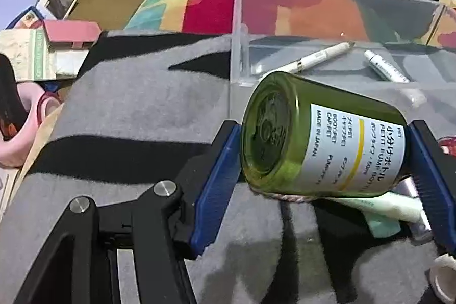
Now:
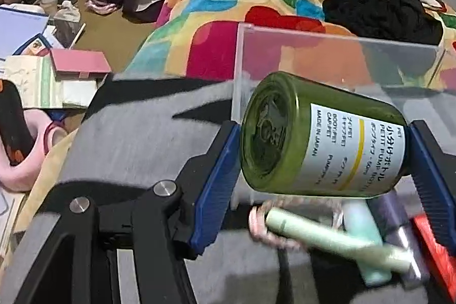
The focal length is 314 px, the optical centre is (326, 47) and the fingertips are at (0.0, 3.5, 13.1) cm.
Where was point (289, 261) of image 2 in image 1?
[292, 215]
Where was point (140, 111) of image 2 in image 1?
[133, 66]
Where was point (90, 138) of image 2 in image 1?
[81, 96]
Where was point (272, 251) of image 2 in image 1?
[274, 203]
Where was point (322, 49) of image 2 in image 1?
[319, 8]
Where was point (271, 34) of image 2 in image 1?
out of view
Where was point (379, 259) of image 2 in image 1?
[387, 210]
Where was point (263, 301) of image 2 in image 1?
[264, 269]
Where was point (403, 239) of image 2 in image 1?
[411, 189]
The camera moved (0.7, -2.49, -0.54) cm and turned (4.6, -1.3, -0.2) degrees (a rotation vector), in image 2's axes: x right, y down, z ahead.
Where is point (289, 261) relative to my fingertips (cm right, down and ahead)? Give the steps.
Match in image 1: (292, 215)
Lens distortion: too large to triangulate
Depth: about 18.1 cm
Right of the camera: about -2.6 cm
Down from the camera: about 14.9 cm
From the fingertips = (right, down, depth) - fingertips = (-2.6, 14.9, 18.1) - (0.0, 3.5, 13.1) = (-2.6, 11.4, 5.0) cm
Between the fingers? no
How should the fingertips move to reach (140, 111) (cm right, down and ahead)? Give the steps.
Match in image 1: (133, 66)
Lens distortion: too large to triangulate
Depth: about 26.4 cm
Right of the camera: about -18.2 cm
Down from the camera: about 6.3 cm
From the fingertips = (right, down, depth) - fingertips = (-18.2, 6.3, 26.4) - (0.0, 3.5, 13.1) = (-18.2, 2.8, 13.3) cm
Between the fingers? no
